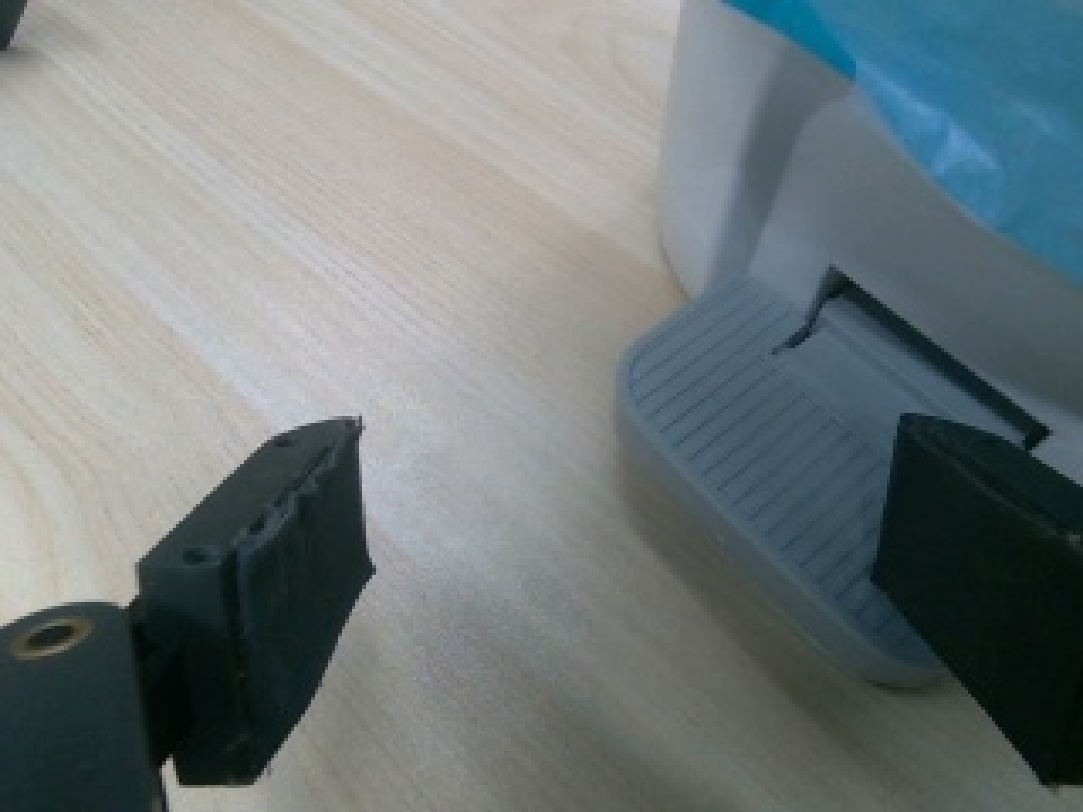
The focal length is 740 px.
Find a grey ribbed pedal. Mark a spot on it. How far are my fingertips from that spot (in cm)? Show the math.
Where the fingertips would meet: pixel (612, 448), depth ≈ 11.2 cm
Grey ribbed pedal: pixel (766, 397), depth ≈ 10.6 cm
Ahead = object depth - fingertip depth = 10.6 - 11.2 = -0.6 cm
Right of the fingertips ≈ 2.2 cm
Down from the fingertips ≈ -0.8 cm
Total distance = √(ahead² + right² + down²) = √((-0.6)² + 2.2² + (-0.8)²) = 2.4 cm
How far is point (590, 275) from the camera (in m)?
0.16
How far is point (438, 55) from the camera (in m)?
0.20
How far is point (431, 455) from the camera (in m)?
0.14
